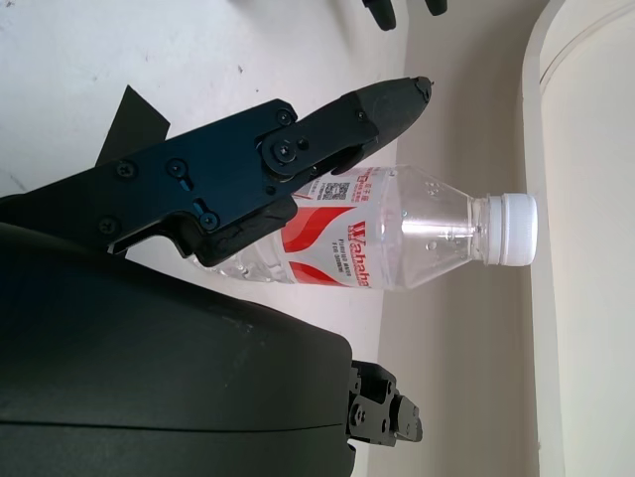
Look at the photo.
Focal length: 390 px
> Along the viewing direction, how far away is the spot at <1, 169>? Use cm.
13.1 cm
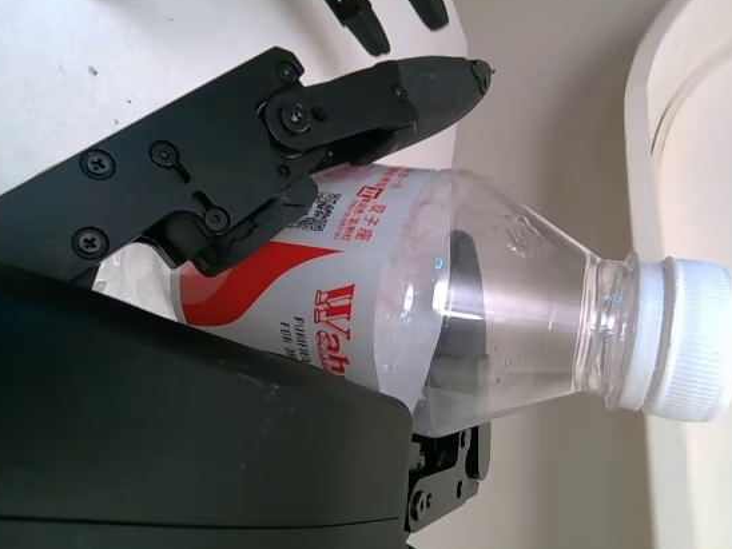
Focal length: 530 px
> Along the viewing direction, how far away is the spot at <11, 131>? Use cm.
24.2 cm
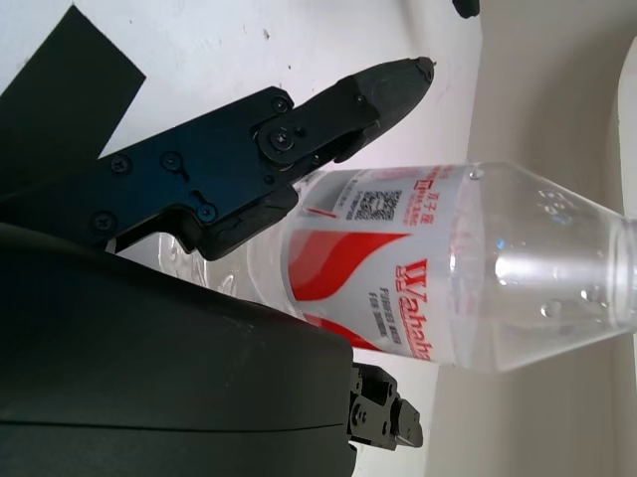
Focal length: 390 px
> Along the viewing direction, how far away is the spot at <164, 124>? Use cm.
15.9 cm
